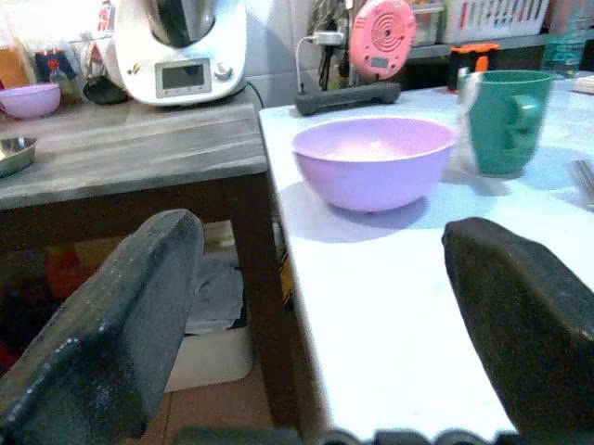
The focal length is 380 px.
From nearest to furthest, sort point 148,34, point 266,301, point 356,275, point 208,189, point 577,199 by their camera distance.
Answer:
point 356,275
point 577,199
point 208,189
point 266,301
point 148,34

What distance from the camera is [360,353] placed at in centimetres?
19.8

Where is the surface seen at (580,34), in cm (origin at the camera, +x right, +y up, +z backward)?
(56.4, 36.1, -74.2)

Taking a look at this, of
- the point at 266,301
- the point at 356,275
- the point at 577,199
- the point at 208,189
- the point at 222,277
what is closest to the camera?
the point at 356,275

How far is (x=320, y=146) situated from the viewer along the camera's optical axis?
0.37 metres

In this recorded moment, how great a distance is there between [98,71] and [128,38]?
202 millimetres

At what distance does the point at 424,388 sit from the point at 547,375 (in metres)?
0.12

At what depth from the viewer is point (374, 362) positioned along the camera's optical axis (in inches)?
7.54

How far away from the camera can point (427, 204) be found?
0.34m

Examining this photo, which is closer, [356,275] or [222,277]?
[356,275]

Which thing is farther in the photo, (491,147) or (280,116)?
(280,116)

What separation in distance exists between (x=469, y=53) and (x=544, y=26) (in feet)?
0.82

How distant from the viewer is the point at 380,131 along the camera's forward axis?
0.38m

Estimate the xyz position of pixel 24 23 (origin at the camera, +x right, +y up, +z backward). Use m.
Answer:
(-0.679, 0.483, -0.936)

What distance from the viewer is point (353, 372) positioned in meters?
0.19

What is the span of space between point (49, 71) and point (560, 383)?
115.8cm

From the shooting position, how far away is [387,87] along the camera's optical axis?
2.263 feet

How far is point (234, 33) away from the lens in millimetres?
814

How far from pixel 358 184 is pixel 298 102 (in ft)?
1.43

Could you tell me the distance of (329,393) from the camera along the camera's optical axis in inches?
7.05

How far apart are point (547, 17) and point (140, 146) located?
0.85 metres

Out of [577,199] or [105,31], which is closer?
[577,199]

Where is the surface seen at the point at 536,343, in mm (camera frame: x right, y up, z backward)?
(43, -22, -66)
